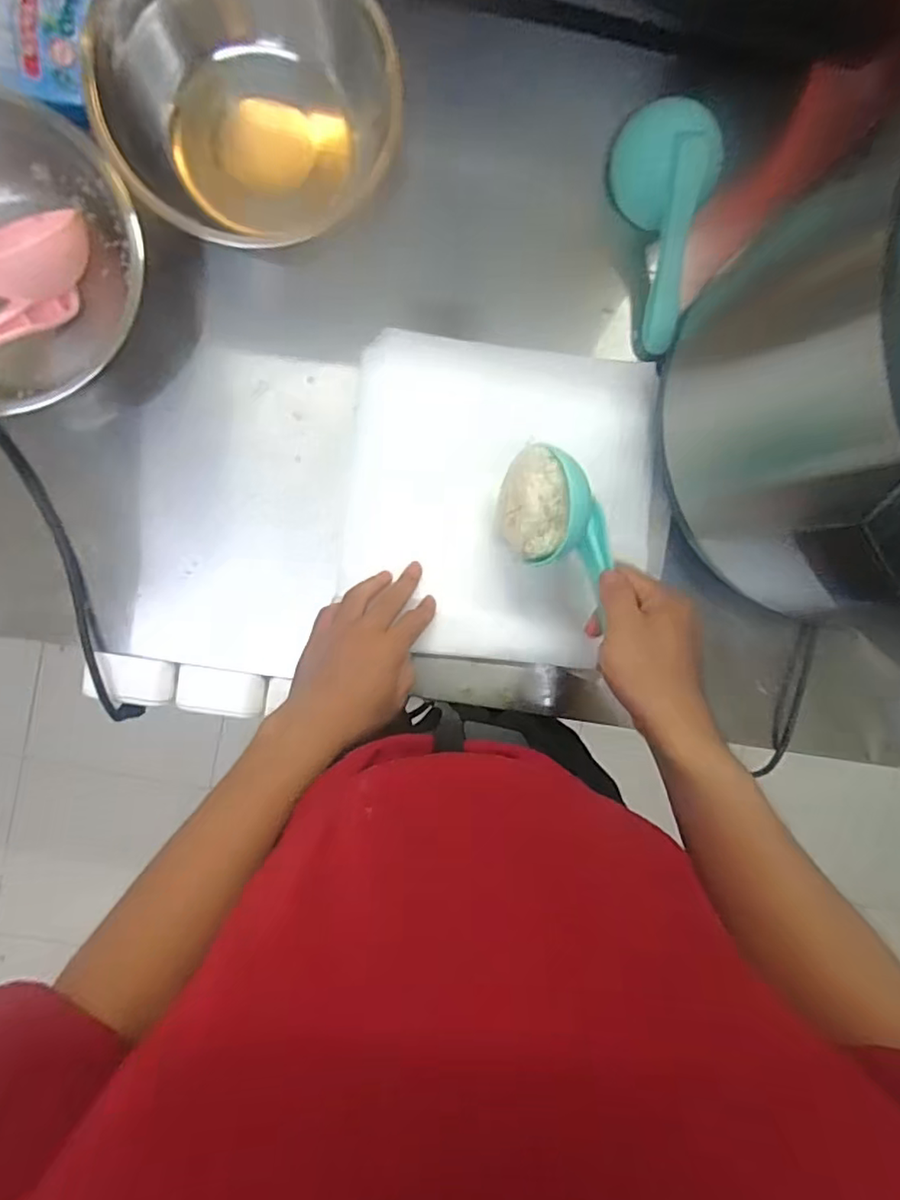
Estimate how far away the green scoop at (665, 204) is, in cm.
54.3
